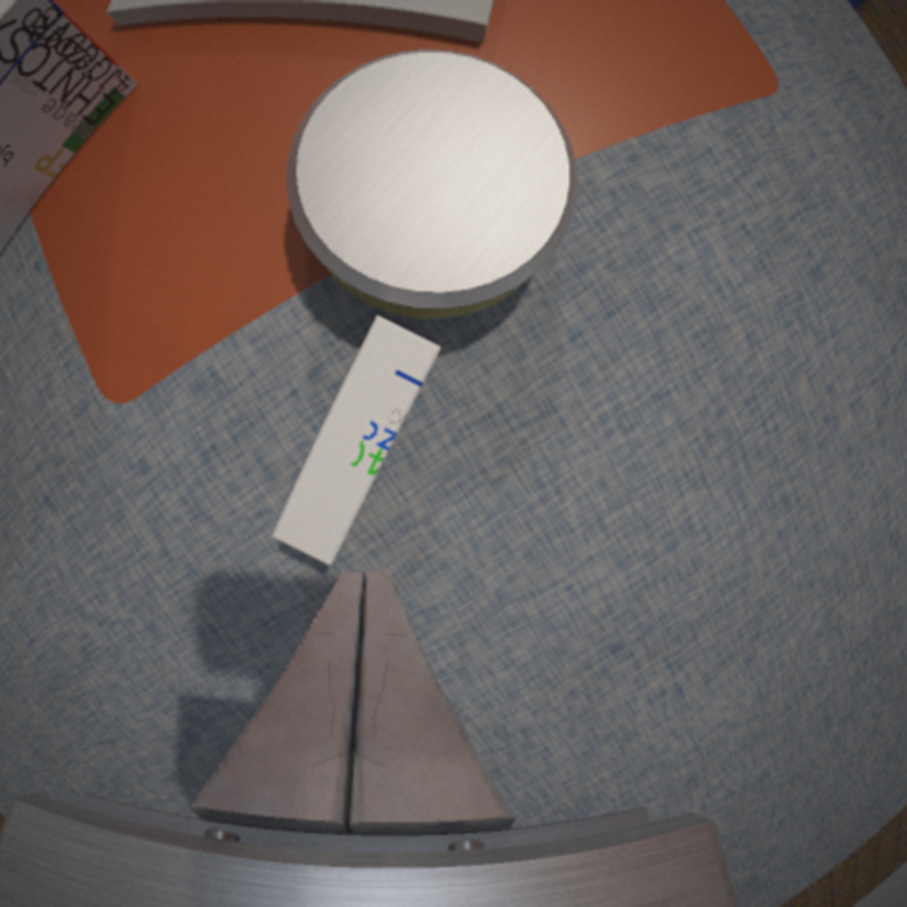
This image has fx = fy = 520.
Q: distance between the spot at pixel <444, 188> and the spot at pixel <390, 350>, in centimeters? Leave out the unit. 5
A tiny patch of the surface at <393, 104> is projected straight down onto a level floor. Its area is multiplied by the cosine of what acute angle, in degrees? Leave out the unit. 0
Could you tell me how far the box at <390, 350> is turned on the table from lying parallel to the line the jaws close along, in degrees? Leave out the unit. 62
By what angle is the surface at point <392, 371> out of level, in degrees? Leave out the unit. 0
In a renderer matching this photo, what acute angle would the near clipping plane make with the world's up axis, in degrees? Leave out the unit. 80
